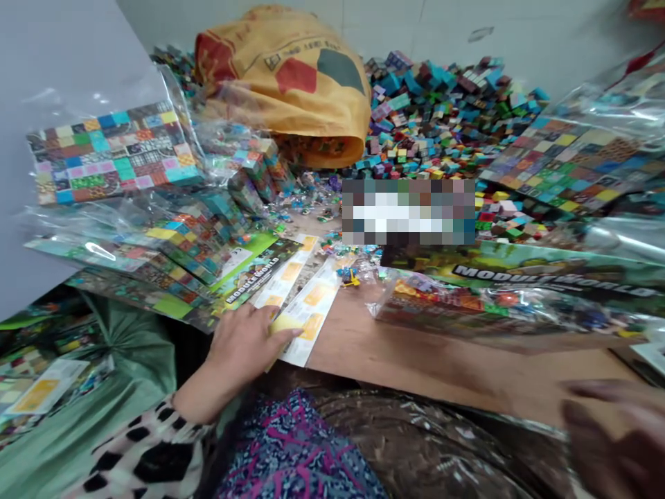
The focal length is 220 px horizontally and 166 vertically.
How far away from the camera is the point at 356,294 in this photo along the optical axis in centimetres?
36.3

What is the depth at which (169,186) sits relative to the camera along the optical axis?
11.79 inches

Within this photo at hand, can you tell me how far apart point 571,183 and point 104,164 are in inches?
28.85

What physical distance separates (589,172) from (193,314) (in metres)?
0.728

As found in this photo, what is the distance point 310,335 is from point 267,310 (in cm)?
7.7

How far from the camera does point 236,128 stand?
1.126 ft

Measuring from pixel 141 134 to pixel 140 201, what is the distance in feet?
0.400

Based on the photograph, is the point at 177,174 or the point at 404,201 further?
the point at 404,201

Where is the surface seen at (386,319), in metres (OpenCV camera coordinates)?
(0.076, 0.132, 0.313)

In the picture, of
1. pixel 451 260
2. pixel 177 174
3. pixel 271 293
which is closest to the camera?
pixel 451 260

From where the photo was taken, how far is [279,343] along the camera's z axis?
0.277 meters

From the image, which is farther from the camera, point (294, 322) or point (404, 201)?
point (404, 201)

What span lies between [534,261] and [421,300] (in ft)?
0.324

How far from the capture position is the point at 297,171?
486 millimetres

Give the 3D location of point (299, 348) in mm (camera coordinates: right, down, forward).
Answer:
(-46, 182, 302)

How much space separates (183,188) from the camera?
309mm

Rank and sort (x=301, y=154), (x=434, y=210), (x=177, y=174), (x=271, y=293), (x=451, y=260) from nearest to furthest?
1. (x=451, y=260)
2. (x=177, y=174)
3. (x=271, y=293)
4. (x=301, y=154)
5. (x=434, y=210)

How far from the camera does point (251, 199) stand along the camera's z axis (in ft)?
1.364

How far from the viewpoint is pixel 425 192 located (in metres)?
0.583

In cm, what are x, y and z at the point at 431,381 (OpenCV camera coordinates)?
(12.2, 21.8, 27.3)

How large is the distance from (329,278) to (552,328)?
27.1cm

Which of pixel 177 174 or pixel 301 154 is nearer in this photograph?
pixel 177 174

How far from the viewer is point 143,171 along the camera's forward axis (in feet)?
0.932
